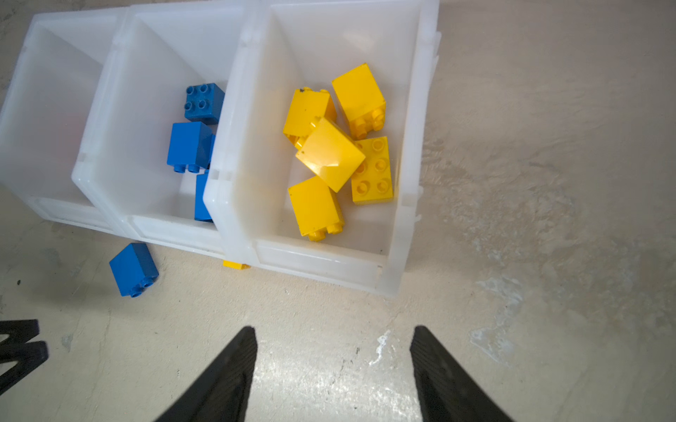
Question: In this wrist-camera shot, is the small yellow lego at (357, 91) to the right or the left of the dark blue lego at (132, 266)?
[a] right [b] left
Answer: [a] right

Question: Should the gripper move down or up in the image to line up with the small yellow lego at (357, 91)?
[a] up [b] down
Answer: [a] up

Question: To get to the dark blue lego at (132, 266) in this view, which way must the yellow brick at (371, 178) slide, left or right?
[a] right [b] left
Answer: [b] left

